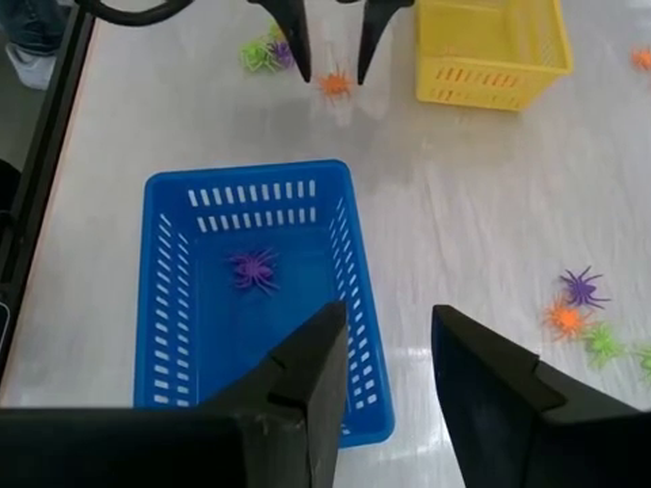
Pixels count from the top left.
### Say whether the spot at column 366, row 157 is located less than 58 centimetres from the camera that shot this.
yes

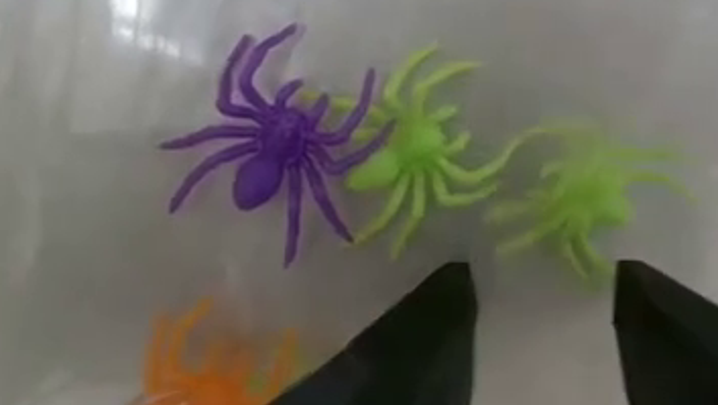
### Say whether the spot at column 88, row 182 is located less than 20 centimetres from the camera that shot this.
yes

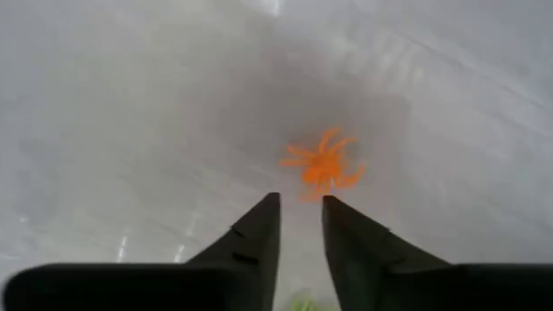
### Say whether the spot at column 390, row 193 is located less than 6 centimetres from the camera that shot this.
no

